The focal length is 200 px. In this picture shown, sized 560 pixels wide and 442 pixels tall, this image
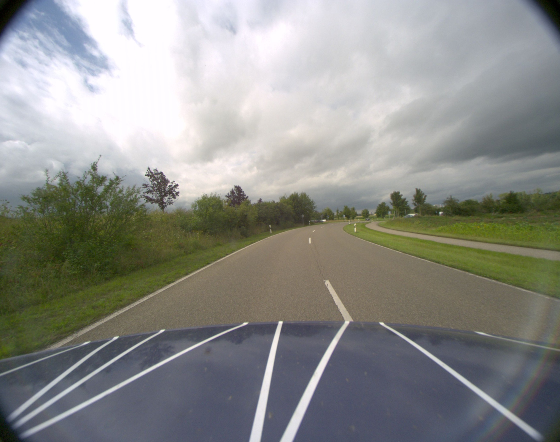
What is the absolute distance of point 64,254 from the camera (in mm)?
5941

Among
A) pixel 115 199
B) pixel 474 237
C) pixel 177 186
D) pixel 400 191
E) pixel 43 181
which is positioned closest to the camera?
pixel 43 181

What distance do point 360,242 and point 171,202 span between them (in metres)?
17.0

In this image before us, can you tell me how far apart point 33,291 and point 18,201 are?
2.42m

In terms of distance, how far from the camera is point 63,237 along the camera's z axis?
555 cm

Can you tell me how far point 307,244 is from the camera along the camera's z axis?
44.3 feet

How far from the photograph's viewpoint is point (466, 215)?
158 ft

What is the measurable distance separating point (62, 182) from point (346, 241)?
1442 centimetres

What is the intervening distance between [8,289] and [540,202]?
358 feet

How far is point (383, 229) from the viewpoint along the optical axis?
2710cm

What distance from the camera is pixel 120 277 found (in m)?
6.08

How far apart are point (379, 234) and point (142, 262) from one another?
19.1m

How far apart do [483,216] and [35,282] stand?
6876 centimetres

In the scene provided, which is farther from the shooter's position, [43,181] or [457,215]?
[457,215]

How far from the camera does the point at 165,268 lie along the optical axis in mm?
7488

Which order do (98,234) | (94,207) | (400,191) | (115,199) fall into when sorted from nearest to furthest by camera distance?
(94,207)
(115,199)
(98,234)
(400,191)

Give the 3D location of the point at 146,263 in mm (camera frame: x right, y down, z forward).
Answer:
(-5129, 1530, 7502)

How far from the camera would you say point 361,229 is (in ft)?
92.5

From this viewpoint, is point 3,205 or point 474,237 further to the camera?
point 474,237

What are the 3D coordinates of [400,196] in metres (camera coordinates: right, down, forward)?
(28.12, -6.44, 46.51)

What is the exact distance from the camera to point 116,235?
23.0 feet

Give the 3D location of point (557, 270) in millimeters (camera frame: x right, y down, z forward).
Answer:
(8089, 1386, 5764)
